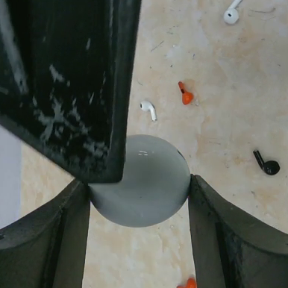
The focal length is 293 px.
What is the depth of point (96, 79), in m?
0.07
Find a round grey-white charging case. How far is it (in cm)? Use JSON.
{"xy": [143, 186], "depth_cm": 12.8}
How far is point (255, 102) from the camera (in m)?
0.32
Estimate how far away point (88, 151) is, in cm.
7.6
